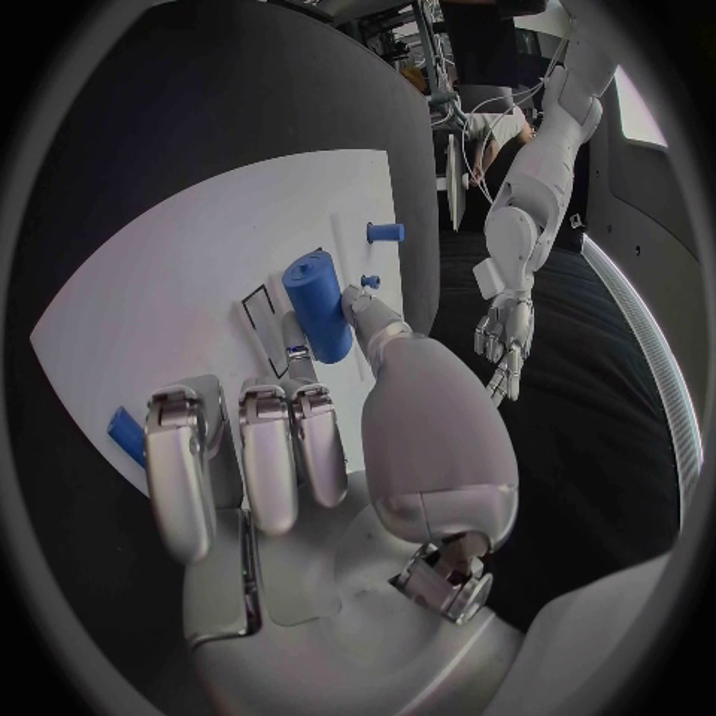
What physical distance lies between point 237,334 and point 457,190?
1.773m

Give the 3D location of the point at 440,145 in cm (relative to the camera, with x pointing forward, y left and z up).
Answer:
(118.6, -71.4, 138.7)

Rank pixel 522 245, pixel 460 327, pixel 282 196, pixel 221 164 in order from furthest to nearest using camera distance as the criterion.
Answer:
1. pixel 460 327
2. pixel 522 245
3. pixel 282 196
4. pixel 221 164

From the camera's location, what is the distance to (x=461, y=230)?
221.6 cm

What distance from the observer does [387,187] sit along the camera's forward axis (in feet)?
0.850

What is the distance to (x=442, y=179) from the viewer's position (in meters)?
1.182

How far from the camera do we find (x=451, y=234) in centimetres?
221.7

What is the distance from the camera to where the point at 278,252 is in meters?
0.140

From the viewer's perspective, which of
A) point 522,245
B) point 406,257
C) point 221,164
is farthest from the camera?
point 406,257

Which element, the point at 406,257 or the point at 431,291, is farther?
the point at 431,291

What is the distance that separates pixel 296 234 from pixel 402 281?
265 millimetres

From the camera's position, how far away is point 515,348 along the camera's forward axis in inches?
9.48

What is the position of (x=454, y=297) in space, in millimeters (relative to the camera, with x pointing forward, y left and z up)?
(1362, -758, 363)

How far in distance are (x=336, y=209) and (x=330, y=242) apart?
0.100ft

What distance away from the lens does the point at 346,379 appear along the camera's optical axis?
24.6 centimetres

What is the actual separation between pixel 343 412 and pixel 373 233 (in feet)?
0.591

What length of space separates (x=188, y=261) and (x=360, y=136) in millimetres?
238

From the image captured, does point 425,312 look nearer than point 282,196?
No

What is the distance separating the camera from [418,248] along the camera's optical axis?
1.428 feet

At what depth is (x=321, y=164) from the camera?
0.155m

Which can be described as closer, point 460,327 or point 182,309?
point 182,309

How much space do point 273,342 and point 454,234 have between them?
9.101ft

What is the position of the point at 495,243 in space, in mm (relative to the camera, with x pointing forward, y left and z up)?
(233, -211, 135)
